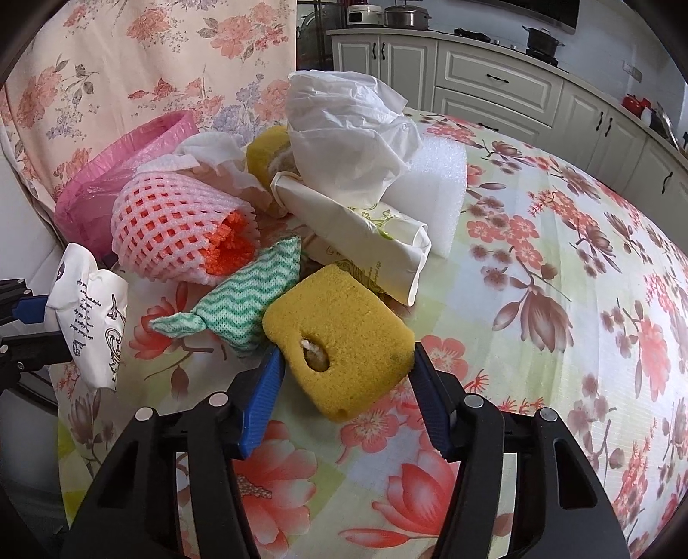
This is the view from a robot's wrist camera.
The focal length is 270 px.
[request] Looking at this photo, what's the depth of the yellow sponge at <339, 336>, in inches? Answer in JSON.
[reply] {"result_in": 4.5}
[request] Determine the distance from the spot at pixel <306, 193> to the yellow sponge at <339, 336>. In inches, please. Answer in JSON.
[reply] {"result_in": 2.9}
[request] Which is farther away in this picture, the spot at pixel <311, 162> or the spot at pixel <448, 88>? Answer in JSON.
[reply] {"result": "spot at pixel <448, 88>"}
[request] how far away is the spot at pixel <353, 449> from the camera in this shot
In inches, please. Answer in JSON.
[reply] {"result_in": 4.4}
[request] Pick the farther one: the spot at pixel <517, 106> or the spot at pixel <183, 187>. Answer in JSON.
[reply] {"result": "spot at pixel <517, 106>"}
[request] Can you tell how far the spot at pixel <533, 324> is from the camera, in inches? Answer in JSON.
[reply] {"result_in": 5.6}
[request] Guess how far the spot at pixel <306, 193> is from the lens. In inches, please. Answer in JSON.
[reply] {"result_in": 5.1}
